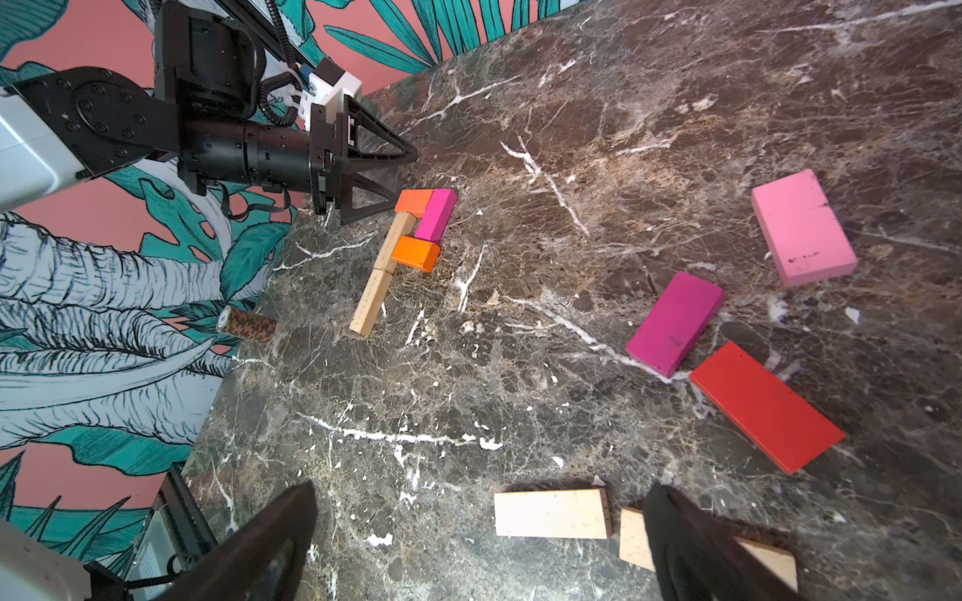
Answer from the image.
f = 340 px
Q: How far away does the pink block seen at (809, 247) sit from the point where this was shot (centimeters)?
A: 18.7 centimeters, roughly.
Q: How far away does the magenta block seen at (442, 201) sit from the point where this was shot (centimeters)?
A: 38.3 centimeters, roughly.
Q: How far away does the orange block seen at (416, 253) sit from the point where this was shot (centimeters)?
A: 38.0 centimeters, roughly.
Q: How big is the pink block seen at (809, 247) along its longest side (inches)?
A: I'd put the pink block seen at (809, 247) at 2.4 inches.
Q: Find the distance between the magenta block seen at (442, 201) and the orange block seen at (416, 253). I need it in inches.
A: About 2.5 inches apart.
